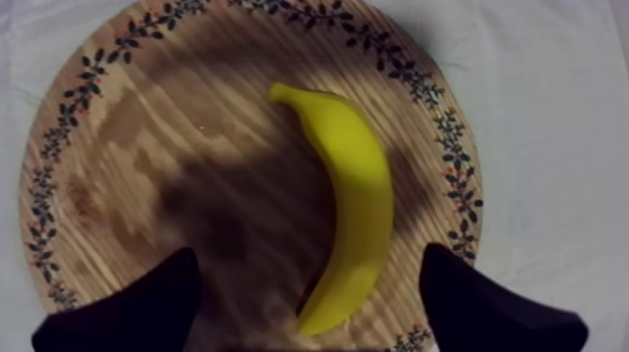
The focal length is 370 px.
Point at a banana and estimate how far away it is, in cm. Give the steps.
Position in the image: (339, 133)
Edge pixels: (325, 92), (351, 314)
Size in the image = √((351 - 325)² + (314 - 92)²) = 224 px
Real size ≈ 12.3 cm
Depth = focal length × real size / size in the image = 370 × 12.3 / 224 = 20.3 cm
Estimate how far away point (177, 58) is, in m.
0.19
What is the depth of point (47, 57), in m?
0.17
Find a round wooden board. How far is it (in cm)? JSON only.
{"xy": [173, 164], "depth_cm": 19.9}
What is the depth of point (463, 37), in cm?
22.4
